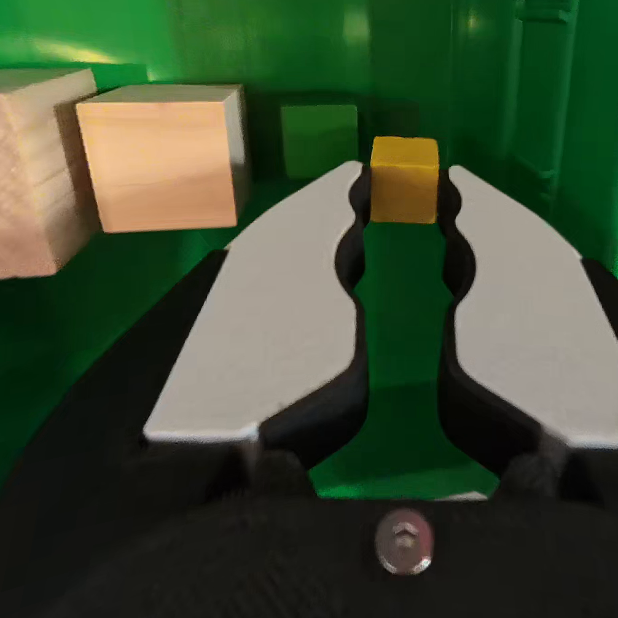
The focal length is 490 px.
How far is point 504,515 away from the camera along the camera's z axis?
56 millimetres

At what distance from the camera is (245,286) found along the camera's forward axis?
93 mm

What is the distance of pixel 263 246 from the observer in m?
0.100

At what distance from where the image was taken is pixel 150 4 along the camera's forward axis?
6.26 inches

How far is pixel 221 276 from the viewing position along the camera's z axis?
9.5cm

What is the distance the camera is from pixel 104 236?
0.206 m

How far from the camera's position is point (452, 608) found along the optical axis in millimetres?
51

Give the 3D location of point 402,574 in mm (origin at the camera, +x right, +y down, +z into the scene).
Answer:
(10, 25, 54)

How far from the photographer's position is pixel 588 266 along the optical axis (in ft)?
0.280

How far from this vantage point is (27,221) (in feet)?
0.485

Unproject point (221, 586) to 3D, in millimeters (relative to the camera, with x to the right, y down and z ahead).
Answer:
(-7, 25, 57)
